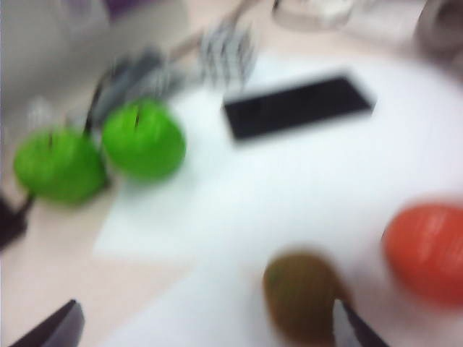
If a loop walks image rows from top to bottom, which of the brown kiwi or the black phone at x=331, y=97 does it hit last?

the brown kiwi

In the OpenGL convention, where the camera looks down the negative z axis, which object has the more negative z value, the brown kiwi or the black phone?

the black phone

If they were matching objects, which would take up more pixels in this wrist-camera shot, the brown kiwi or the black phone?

the brown kiwi

